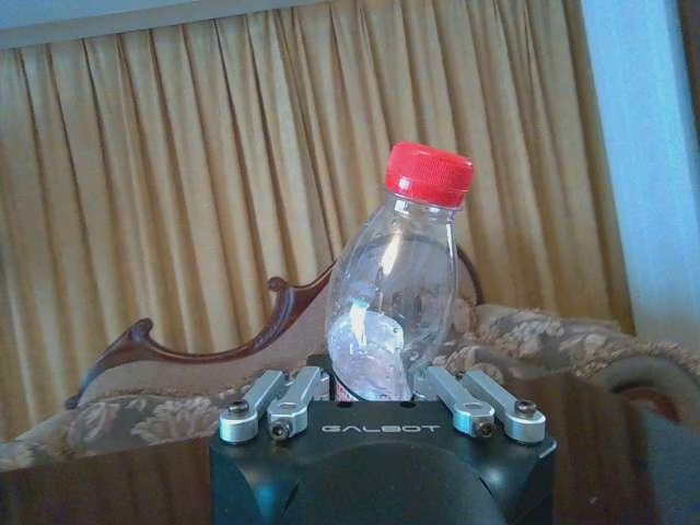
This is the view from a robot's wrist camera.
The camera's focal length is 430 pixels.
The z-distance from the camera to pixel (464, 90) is 225 cm.
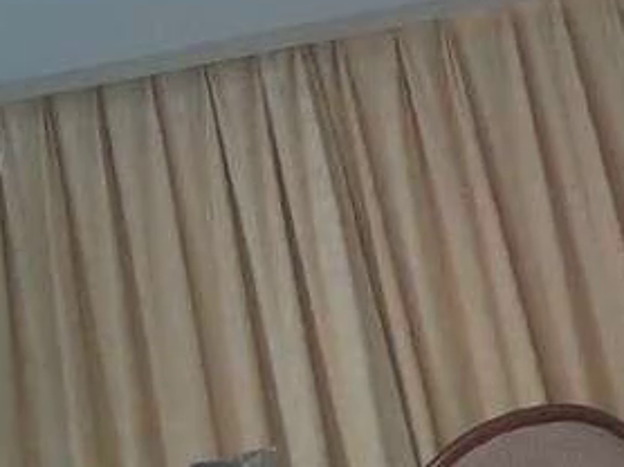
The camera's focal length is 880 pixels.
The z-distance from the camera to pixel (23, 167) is 281 cm.
